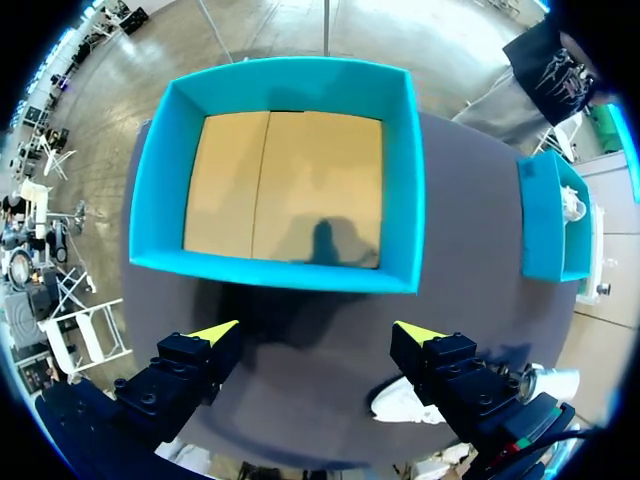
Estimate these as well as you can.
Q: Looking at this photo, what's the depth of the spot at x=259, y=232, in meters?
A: 0.343 m.
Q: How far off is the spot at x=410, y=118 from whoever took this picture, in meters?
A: 0.210 m.
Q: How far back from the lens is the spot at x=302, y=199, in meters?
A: 0.342 m.
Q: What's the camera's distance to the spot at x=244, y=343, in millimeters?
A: 350 mm.
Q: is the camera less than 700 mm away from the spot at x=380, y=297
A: Yep.
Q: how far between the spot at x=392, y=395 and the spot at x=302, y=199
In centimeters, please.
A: 39.8 cm.
